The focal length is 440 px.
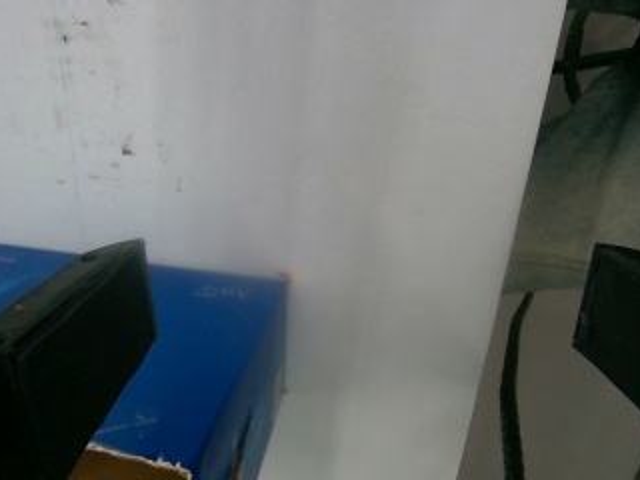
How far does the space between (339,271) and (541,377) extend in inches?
36.68

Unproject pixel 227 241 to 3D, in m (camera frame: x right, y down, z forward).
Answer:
(-0.064, 0.001, 0.300)

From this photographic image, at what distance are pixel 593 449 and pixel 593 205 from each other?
0.97m

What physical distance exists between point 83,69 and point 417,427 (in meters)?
0.34

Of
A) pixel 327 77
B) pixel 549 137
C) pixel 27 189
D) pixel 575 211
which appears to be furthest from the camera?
pixel 549 137

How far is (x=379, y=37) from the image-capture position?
0.25m

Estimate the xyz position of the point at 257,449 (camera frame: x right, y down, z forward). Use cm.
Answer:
(-3.6, 12.1, 25.0)

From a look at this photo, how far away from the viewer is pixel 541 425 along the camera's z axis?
3.484 ft

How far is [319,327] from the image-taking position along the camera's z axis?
312 mm

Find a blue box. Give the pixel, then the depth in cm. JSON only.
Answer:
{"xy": [207, 351], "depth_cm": 22.3}

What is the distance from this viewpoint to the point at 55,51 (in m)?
0.27

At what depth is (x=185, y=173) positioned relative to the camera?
11.34 inches

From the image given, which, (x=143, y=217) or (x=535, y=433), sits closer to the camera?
(x=143, y=217)

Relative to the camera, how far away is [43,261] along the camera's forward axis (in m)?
0.30

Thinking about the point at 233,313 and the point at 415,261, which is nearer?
the point at 233,313

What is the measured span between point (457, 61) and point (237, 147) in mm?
141

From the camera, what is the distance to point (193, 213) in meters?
0.30

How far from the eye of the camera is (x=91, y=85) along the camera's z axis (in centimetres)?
27.8
